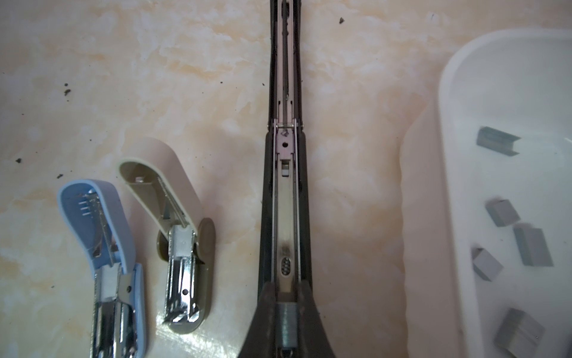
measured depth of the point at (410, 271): 4.8in
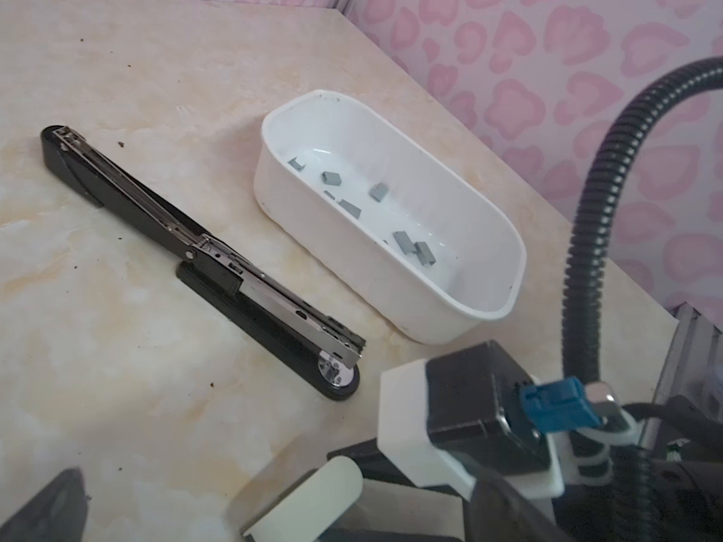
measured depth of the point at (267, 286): 11.3in
